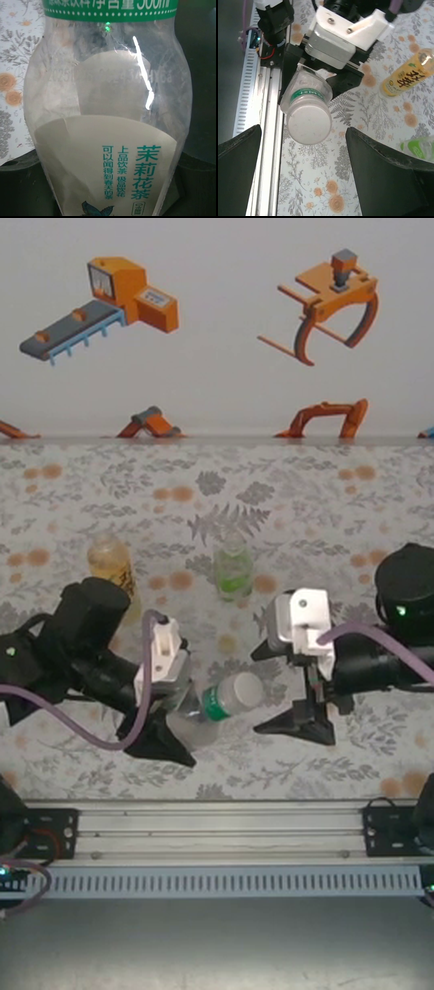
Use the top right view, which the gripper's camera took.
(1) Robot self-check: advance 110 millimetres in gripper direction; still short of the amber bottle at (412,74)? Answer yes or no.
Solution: Yes
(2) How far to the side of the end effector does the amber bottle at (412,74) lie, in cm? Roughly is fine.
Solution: Right: 25 centimetres
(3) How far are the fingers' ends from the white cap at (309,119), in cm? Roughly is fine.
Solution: 1 centimetre
